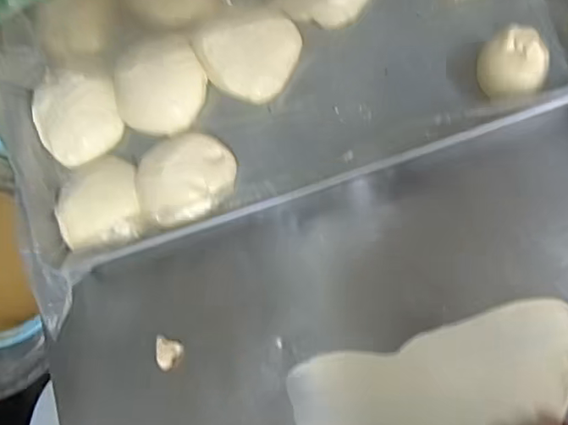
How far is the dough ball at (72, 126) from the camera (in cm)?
59.1
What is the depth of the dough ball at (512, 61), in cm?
51.7
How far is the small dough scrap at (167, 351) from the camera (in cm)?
56.1
